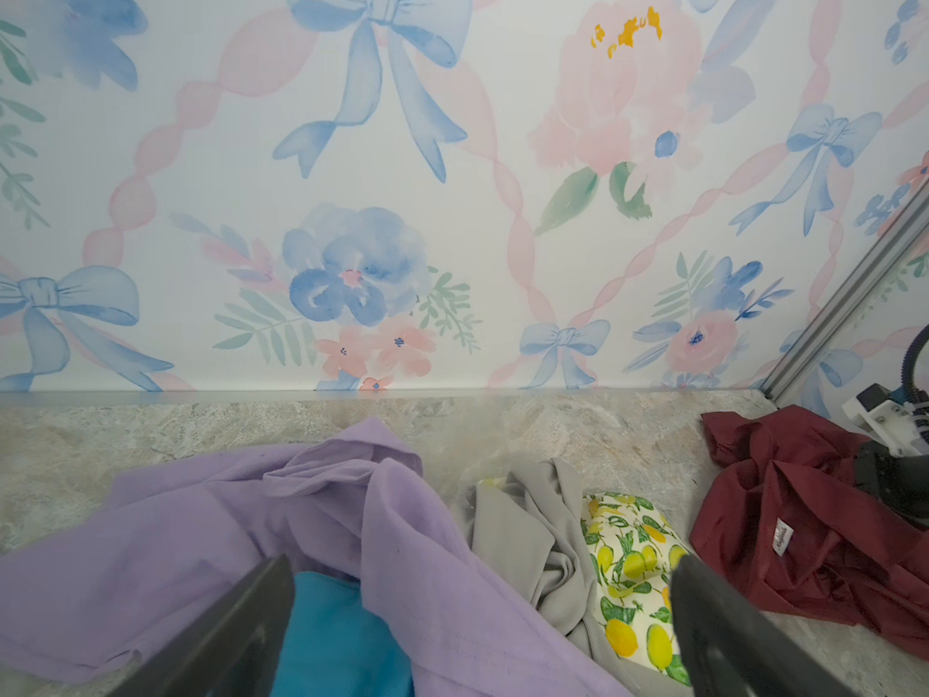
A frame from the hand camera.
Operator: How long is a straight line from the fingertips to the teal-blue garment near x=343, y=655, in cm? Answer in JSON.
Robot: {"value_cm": 20.9}
